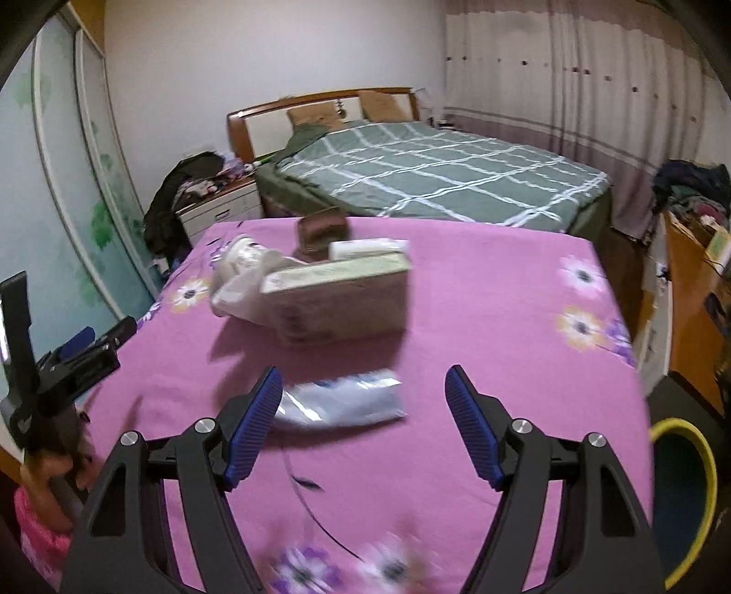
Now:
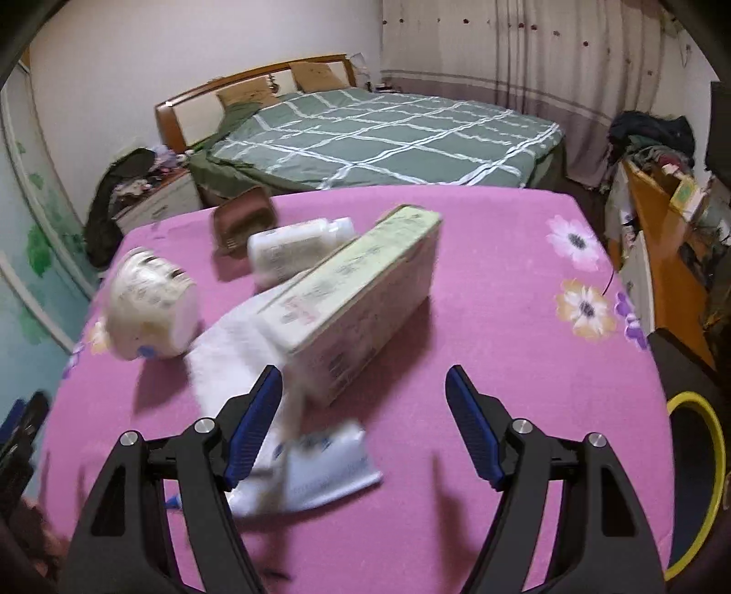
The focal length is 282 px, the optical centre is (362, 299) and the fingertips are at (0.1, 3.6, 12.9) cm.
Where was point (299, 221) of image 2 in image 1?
[369, 237]
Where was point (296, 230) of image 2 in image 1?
[367, 243]
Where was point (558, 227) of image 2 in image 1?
[569, 263]
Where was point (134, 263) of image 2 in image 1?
[243, 244]
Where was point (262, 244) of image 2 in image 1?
[341, 249]
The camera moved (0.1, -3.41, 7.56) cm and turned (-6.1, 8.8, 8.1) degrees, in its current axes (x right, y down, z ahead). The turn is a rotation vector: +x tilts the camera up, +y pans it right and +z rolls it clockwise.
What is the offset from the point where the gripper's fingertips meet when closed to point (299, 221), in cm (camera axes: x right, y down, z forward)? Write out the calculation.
Same point in image 1: (369, 237)
Lens distortion: too large to triangulate
Estimated depth ≈ 27.5 cm
Right of the camera ≈ -6.4 cm
Down from the camera ≈ -8.0 cm
From the fingertips = (right, down, depth) − fingertips = (-6.4, -8.0, 27.5) − (0.1, 3.6, 12.9) = (-6.5, -11.6, 14.6) cm
Is that point where the fingertips would close? no
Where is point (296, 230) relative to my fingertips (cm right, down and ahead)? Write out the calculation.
Same point in image 1: (367, 243)
Lens distortion: too large to triangulate
Estimated depth ≈ 21.0 cm
Right of the camera ≈ -5.1 cm
Down from the camera ≈ -5.4 cm
From the fingertips = (right, down, depth) − fingertips = (-5.1, -5.4, 21.0) − (0.1, 3.6, 12.9) = (-5.2, -9.0, 8.1) cm
Is that point where the fingertips would close? no
